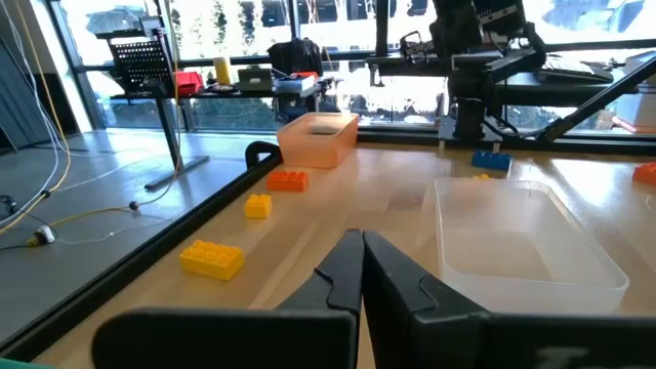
Along the camera's depth axis, is the blue block at pixel (x=488, y=160) closer or farther than the yellow block at pixel (x=210, y=259)?
(A) closer
(B) farther
Answer:
B
left or right: which way does the blue block at pixel (x=488, y=160) go to reach the yellow block at pixel (x=210, y=259)?
(A) left
(B) right
Answer:
A
The blue block at pixel (x=488, y=160): which way does the orange block at pixel (x=283, y=180) have to move to get there, right or left?
(A) left
(B) right
Answer:
B
Is the yellow block at pixel (x=210, y=259) under 19 mm wide?
(A) Yes
(B) No
Answer:
B
Would carrying the orange block at pixel (x=283, y=180) to the yellow block at pixel (x=210, y=259) move it farther from the camera or closer to the camera?
(A) closer
(B) farther
Answer:
A
Vertically in the image, from the yellow block at pixel (x=210, y=259) to the blue block at pixel (x=488, y=160): up or down?
(A) down
(B) up
Answer:
B
To get to the orange block at pixel (x=283, y=180), does the yellow block at pixel (x=210, y=259) need to travel up or down in the frame?
(A) up
(B) down
Answer:
A
